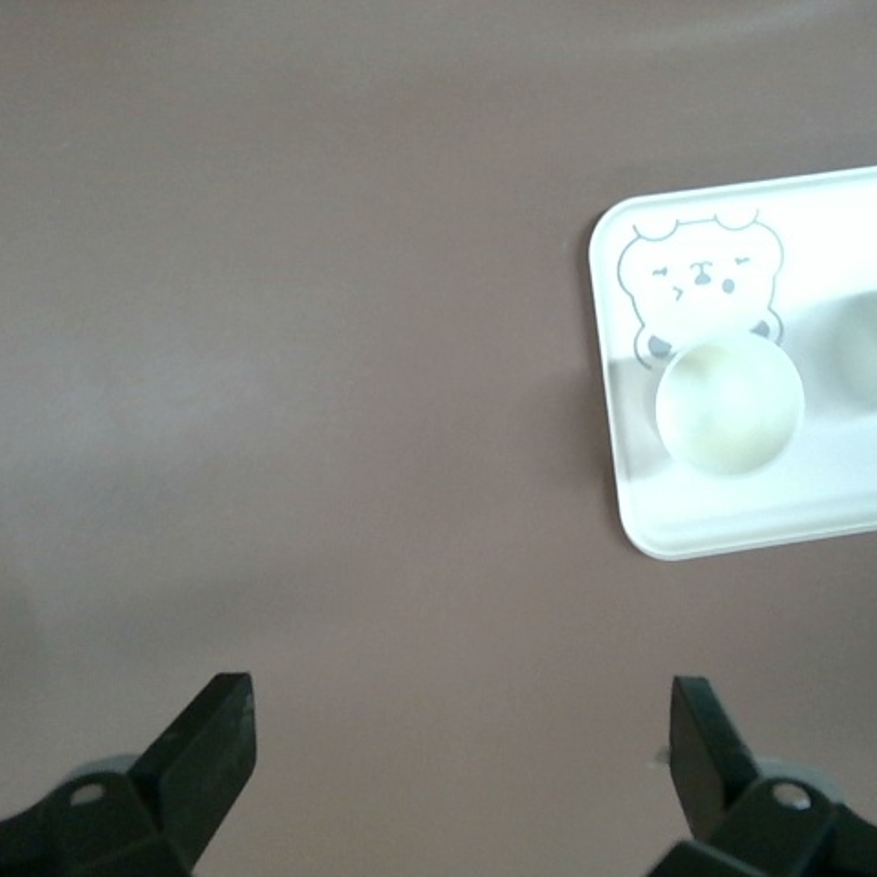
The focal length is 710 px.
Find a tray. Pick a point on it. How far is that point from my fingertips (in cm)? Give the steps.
Where the fingertips would meet: pixel (461, 714), depth ~ 16.4 cm
Tray: pixel (793, 517), depth ~ 45.1 cm
Ahead = object depth - fingertip depth = 45.1 - 16.4 = 28.7 cm
Right of the fingertips ~ 19.4 cm
Down from the fingertips ~ -1.7 cm
Straight-line distance = sqrt(ahead**2 + right**2 + down**2) = sqrt(28.7**2 + 19.4**2 + (-1.7)**2) = 34.7 cm
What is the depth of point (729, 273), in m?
0.432
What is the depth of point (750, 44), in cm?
41.9
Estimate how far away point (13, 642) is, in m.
0.452
